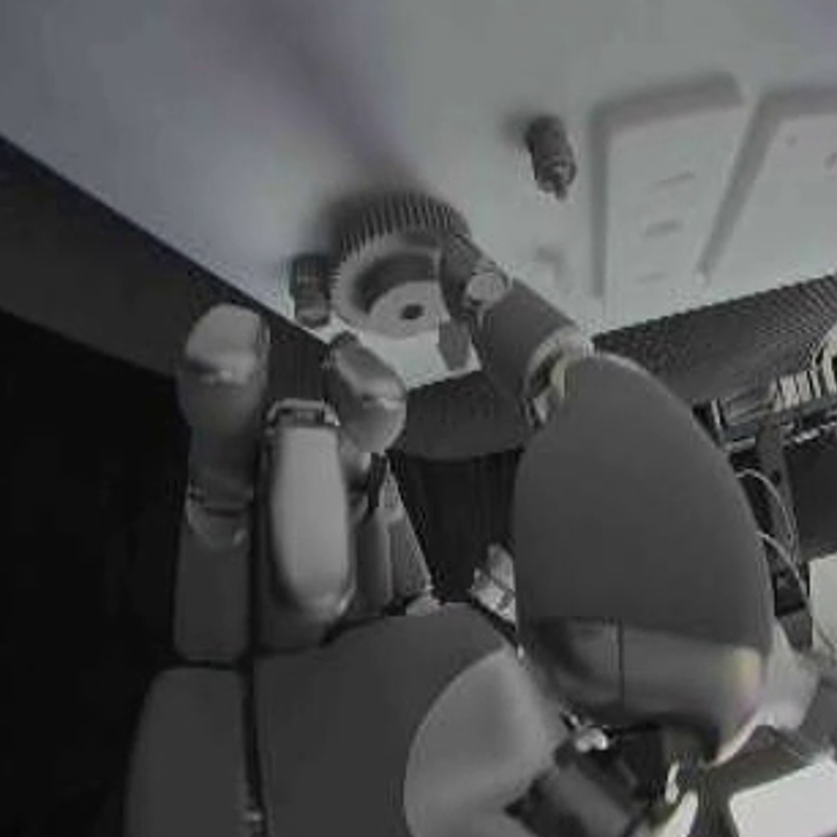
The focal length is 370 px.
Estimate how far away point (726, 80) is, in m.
0.079
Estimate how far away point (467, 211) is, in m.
0.136
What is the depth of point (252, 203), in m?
0.115
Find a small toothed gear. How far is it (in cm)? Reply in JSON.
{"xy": [396, 260], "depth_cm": 13.1}
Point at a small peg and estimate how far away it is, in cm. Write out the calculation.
Location: (552, 154)
Opposite edges: (539, 115), (564, 199)
Size in pixels = √((564 - 539)² + (199 - 115)²) = 88 px
Real size ≈ 2.4 cm
Depth = focal length · real size / size in pixels = 370 · 2.4 / 88 = 10.1 cm
